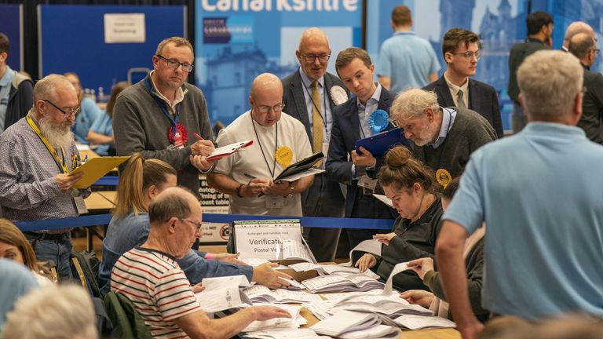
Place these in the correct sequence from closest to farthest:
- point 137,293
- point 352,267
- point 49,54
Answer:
point 137,293
point 352,267
point 49,54

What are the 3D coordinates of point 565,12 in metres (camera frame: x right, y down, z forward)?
(3.27, -1.95, 10.45)

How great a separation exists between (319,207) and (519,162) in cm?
312

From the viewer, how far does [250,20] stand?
10.1 meters

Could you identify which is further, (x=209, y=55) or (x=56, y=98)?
(x=209, y=55)

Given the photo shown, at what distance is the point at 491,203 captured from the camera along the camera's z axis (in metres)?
2.47

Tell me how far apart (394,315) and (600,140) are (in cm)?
421

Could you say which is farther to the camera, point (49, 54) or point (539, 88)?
point (49, 54)

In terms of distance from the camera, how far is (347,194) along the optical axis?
5.29m

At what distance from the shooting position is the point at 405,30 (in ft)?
25.2

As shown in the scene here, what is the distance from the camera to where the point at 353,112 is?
205 inches

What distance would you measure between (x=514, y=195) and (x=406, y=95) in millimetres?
2033

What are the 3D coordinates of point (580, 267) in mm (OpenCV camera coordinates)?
(804, 284, 2434)

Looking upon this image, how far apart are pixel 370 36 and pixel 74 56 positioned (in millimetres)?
3532

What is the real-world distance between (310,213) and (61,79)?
1.85m

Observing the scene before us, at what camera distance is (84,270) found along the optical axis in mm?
3840

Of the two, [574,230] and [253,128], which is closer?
[574,230]

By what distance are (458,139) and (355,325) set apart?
4.98 feet

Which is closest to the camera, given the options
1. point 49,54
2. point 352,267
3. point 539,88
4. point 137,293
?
point 539,88

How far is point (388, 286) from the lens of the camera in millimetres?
3717

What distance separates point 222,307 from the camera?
11.3 ft

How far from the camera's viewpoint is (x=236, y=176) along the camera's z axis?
5.02 metres

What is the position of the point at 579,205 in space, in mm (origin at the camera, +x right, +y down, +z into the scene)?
(789, 101, 2395)
